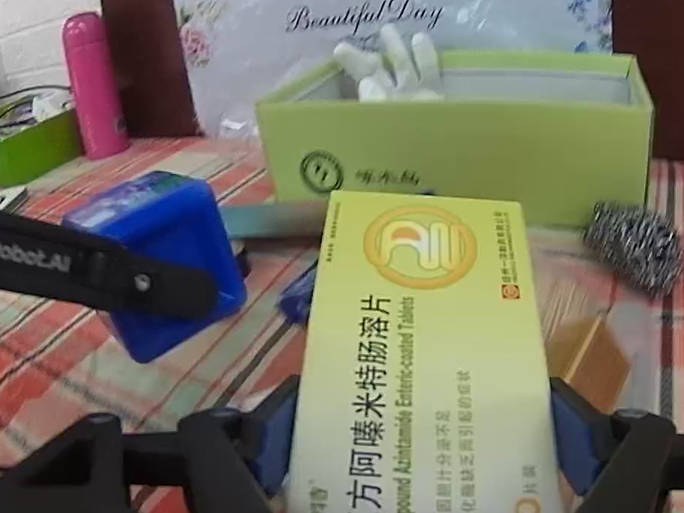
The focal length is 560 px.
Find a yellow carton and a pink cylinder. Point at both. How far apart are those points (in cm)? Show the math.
Yellow carton: at (423, 406), depth ≈ 12.3 cm
Pink cylinder: at (86, 52), depth ≈ 57.7 cm
Gap in the image plane ≈ 51.7 cm
Depth gap = 57.7 - 12.3 = 45.4 cm
Straight-line distance = sqrt(gap in the image plane^2 + depth gap^2) = sqrt(51.7^2 + 45.4^2) = 68.8 cm
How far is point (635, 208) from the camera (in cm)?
31.4
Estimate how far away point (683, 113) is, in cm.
44.9
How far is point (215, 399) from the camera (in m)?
0.25
